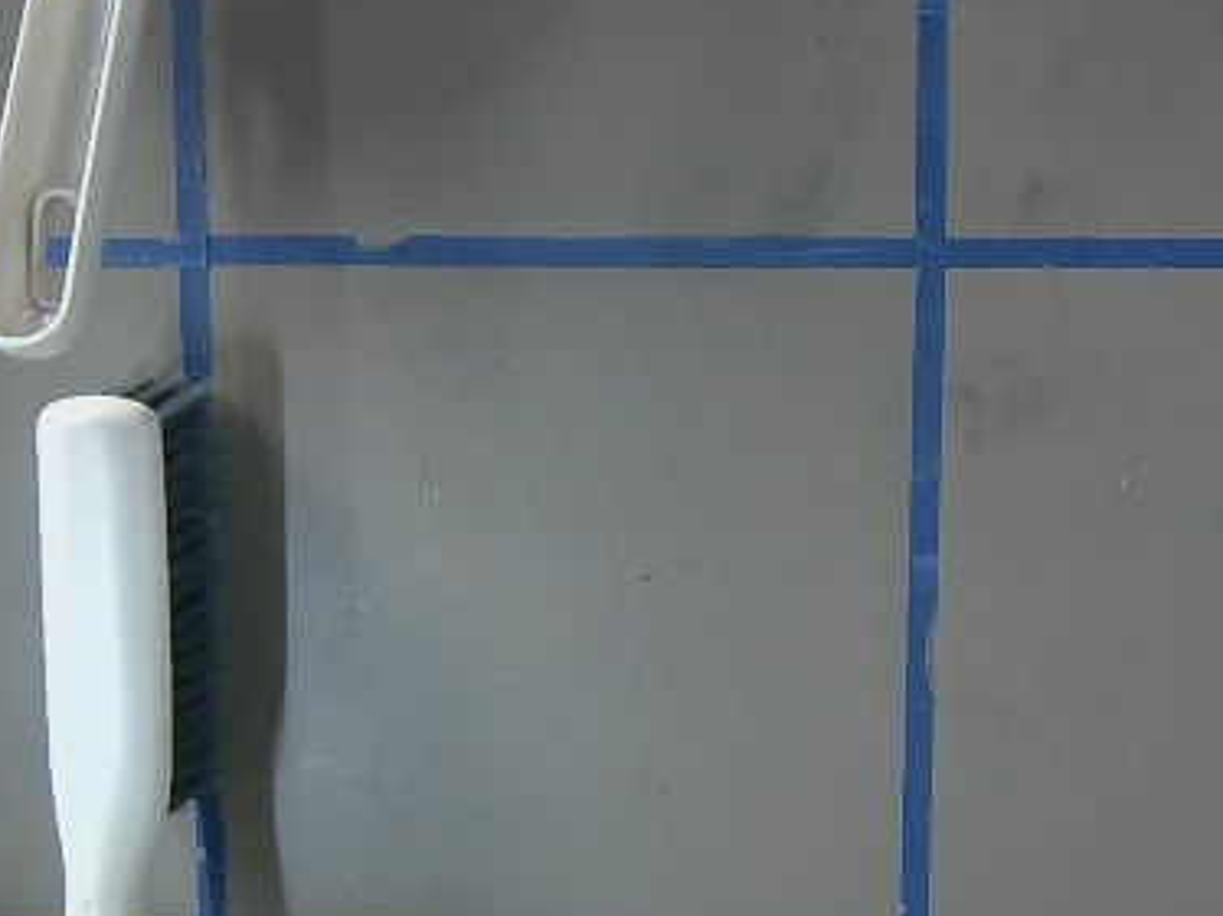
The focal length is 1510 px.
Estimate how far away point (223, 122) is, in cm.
49.8
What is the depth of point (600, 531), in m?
0.510
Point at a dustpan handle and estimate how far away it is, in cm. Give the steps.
Location: (76, 53)
Endpoints: (0, 126), (115, 147)
Size in the image = √((115 - 0)² + (147 - 126)²) = 117 px
True size ≈ 3.5 cm
Distance from the camera = focal length × true size / size in the image = 1510 × 3.5 / 117 = 45.2 cm
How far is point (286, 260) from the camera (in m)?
0.503
